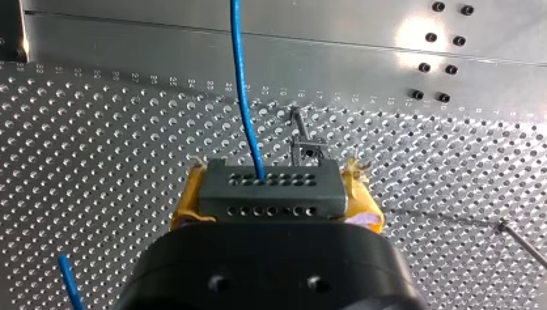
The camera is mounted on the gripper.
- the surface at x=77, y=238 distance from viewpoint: 0.492 m.
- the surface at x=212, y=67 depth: 0.420 m.
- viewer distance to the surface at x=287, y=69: 0.422 m.
